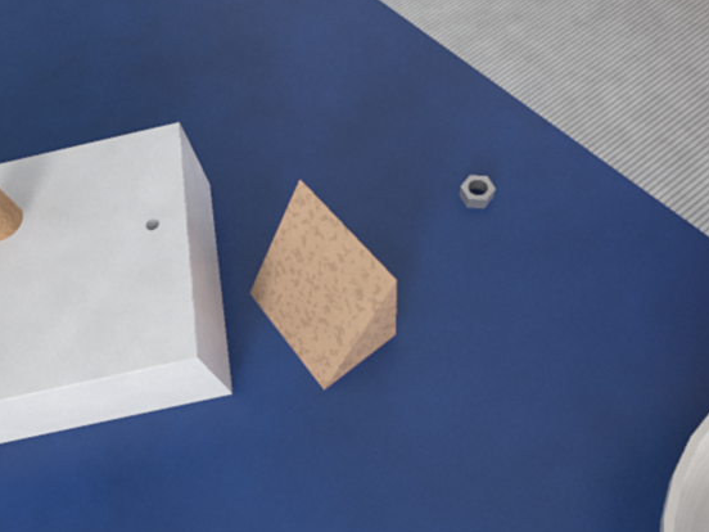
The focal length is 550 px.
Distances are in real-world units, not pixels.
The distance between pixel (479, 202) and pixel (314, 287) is 0.109 metres.
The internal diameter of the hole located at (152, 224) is 0.007 metres.
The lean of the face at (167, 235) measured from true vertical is 90 degrees.
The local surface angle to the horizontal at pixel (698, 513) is 41 degrees.
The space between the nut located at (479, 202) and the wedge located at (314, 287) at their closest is 0.080 metres.
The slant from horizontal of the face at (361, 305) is 54 degrees.
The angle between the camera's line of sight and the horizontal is 62 degrees.
